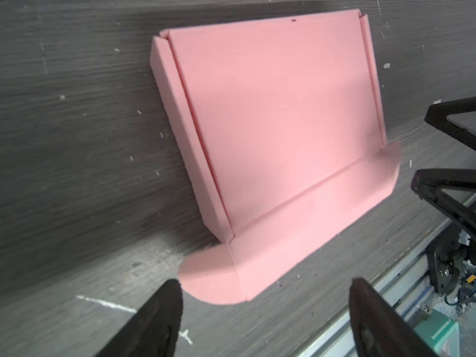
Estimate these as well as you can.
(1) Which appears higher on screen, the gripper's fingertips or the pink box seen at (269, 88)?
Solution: the pink box seen at (269, 88)
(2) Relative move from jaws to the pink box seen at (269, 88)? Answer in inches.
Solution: 0.2 right, 2.4 up and 2.8 forward
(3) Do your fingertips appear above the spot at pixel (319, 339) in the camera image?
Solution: yes
